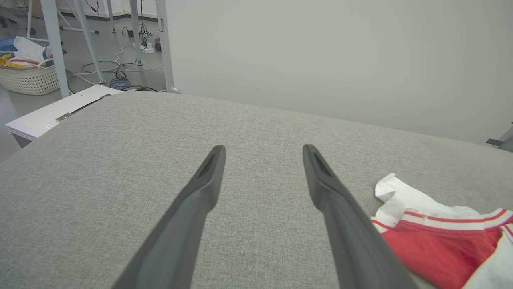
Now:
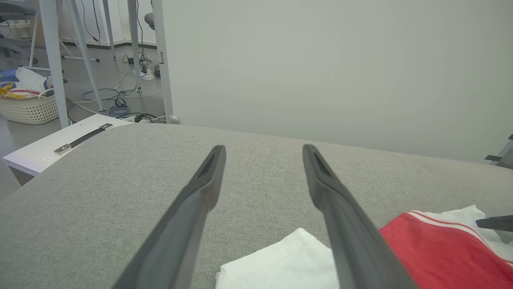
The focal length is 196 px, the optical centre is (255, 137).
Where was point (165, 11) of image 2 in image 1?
out of view
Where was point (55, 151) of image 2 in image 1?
[57, 119]
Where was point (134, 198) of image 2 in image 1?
[134, 158]
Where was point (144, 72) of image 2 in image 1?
[144, 45]
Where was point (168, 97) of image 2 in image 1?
[169, 68]
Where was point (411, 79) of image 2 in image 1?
[419, 56]
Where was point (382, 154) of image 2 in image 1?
[383, 129]
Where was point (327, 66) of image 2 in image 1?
[334, 39]
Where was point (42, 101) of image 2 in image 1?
[42, 72]
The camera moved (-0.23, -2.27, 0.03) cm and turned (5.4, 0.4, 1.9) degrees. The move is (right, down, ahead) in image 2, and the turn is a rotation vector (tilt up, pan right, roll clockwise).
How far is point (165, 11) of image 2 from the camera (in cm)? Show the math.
Match in image 1: out of view, so can't triangulate
Depth by eye ≈ 52.1 cm
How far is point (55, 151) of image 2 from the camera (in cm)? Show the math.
Match in image 1: (57, 119)
Lens distortion: too large to triangulate
Depth by eye ≈ 57.0 cm
